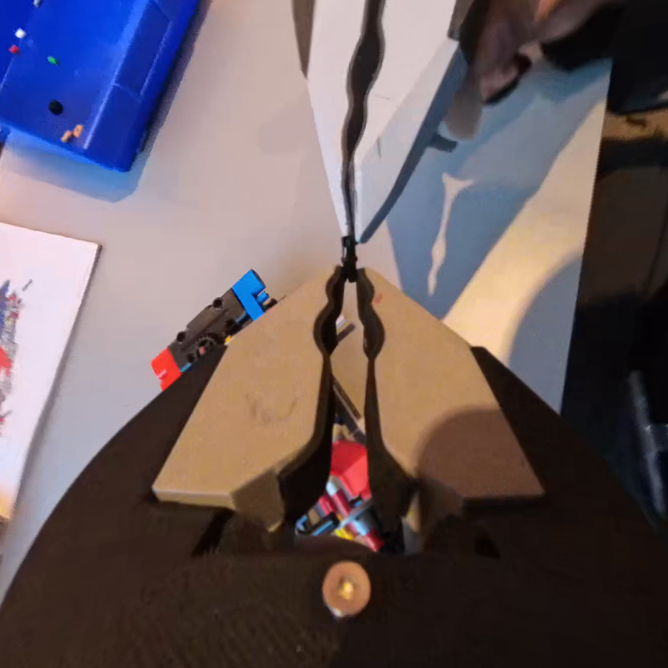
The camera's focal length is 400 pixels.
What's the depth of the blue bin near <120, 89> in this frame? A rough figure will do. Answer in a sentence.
From the viewpoint of this photo, the blue bin near <120, 89> is 31 cm away.

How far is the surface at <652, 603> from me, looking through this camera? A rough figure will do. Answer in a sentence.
The surface at <652, 603> is at a depth of 5 cm.

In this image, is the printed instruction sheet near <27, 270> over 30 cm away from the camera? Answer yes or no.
yes

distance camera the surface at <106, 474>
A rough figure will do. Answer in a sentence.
The distance between the camera and the surface at <106, 474> comes out to 7 cm.

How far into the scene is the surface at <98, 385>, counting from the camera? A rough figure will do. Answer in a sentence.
In camera coordinates, the surface at <98, 385> has a depth of 34 cm.

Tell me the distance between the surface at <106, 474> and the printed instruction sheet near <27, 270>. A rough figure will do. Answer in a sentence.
The real-world distance between the surface at <106, 474> and the printed instruction sheet near <27, 270> is approximately 42 cm.

